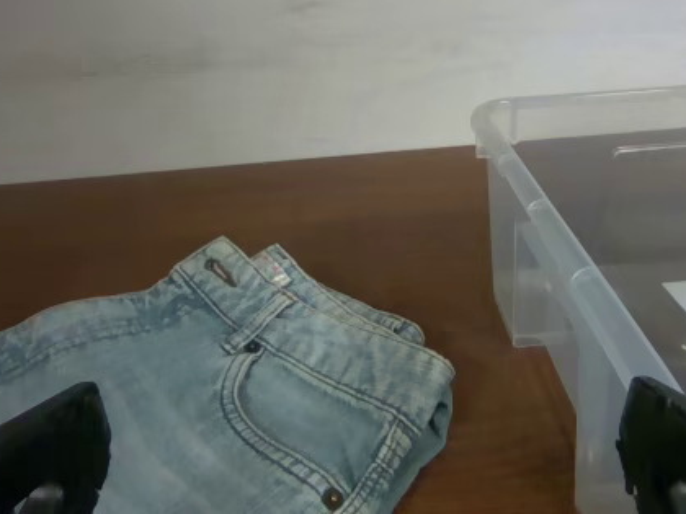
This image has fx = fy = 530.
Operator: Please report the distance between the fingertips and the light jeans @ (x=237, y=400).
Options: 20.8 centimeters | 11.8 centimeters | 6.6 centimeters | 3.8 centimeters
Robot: 20.8 centimeters
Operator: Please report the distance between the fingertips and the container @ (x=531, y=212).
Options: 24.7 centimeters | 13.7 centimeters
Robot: 13.7 centimeters
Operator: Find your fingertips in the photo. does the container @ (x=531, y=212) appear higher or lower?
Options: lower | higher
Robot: higher
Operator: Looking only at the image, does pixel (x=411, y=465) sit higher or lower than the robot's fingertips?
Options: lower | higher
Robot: lower
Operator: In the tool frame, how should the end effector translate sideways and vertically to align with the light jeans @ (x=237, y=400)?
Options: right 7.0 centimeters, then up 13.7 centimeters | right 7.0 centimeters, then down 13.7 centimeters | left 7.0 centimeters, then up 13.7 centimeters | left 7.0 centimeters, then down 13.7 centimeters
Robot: left 7.0 centimeters, then down 13.7 centimeters
